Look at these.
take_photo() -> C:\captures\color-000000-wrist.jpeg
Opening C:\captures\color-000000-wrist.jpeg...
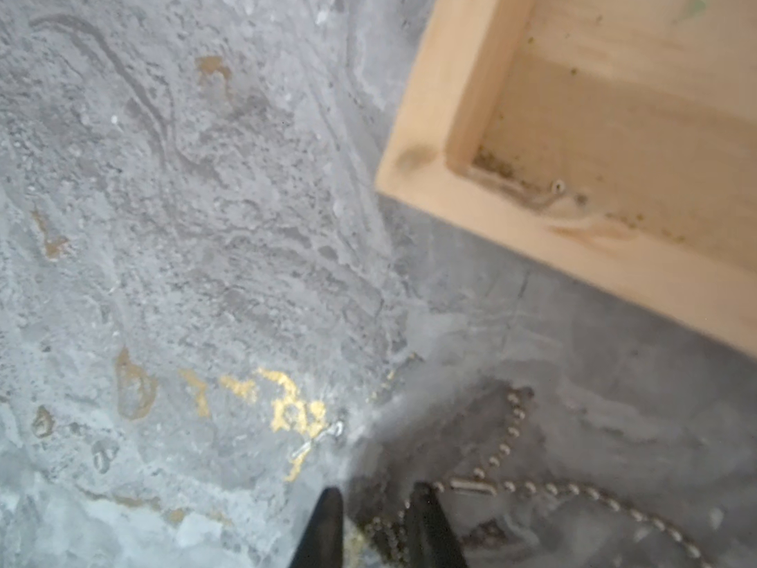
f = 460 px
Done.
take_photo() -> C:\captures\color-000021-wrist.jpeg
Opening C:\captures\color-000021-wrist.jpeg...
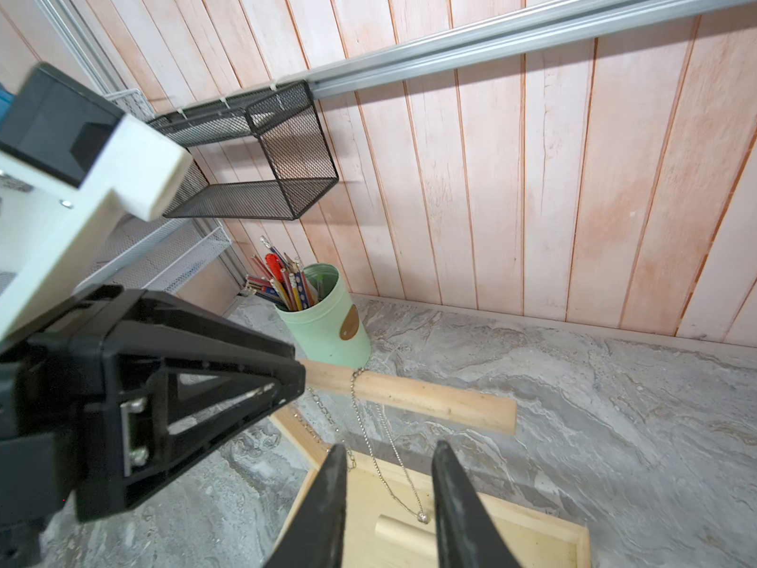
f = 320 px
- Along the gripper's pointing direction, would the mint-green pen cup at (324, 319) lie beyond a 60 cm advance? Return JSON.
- {"estimate": false}
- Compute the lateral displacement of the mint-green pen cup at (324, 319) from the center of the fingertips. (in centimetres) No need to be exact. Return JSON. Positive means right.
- {"right_cm": -10}
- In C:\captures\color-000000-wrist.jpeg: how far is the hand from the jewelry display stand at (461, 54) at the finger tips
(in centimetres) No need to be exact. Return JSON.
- {"estimate_cm": 8}
